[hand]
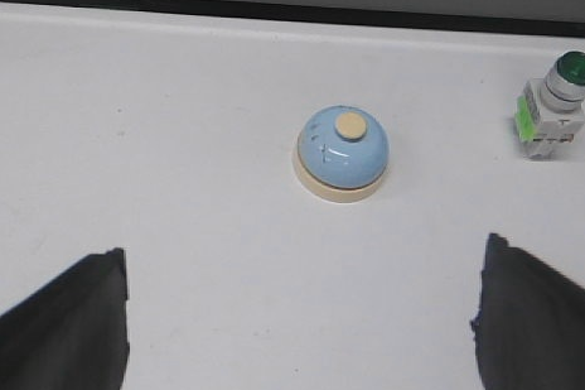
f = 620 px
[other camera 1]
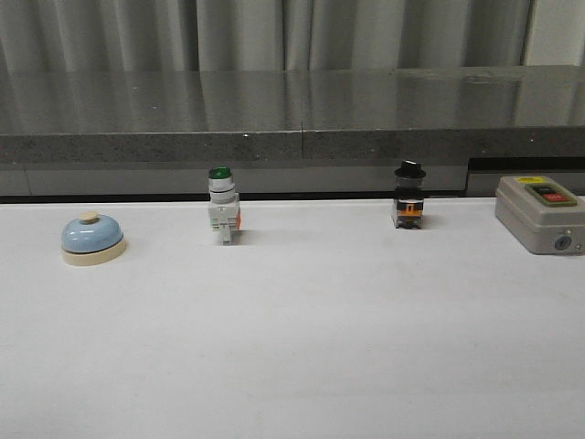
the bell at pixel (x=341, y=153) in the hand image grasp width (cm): 6
